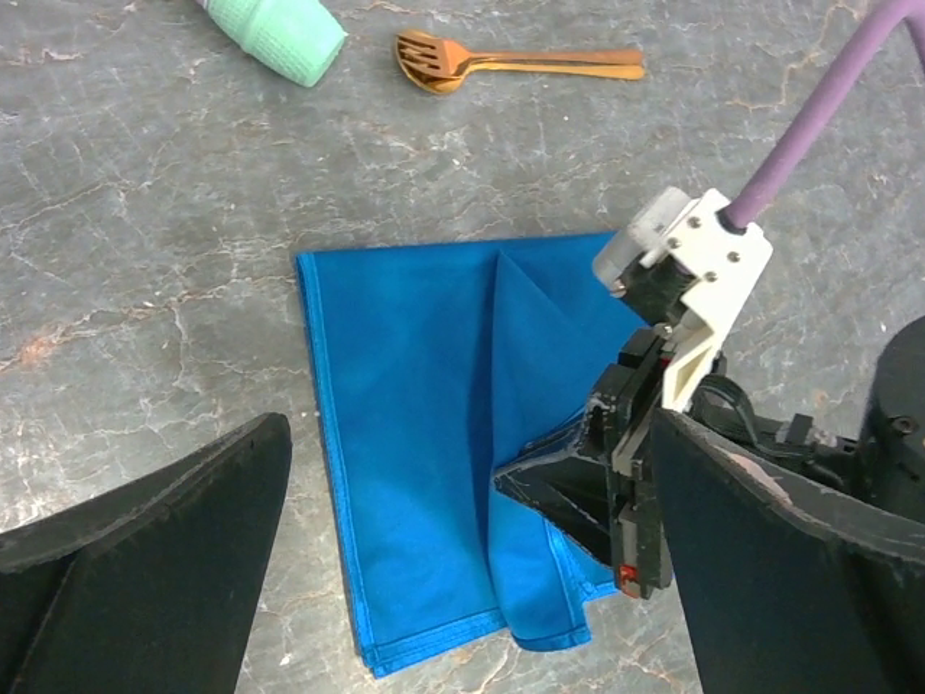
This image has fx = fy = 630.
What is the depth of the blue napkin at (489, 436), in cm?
38.3
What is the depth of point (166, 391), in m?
0.312
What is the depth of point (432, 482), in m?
0.374
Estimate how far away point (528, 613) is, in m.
0.368
